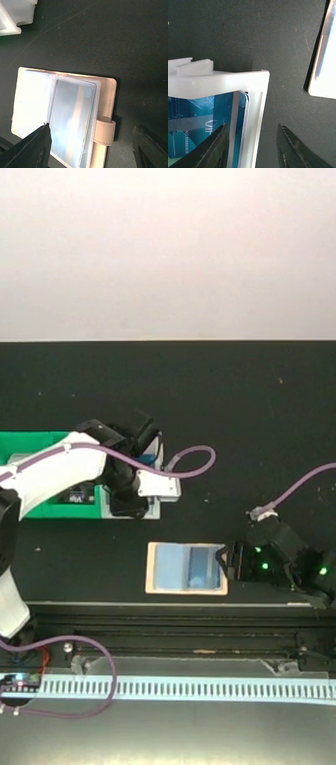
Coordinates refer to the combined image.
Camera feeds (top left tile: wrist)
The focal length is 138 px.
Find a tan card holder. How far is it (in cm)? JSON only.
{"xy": [33, 101], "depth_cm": 18.7}
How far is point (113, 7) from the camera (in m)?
0.143
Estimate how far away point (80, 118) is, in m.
0.141
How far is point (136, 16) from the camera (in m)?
0.130
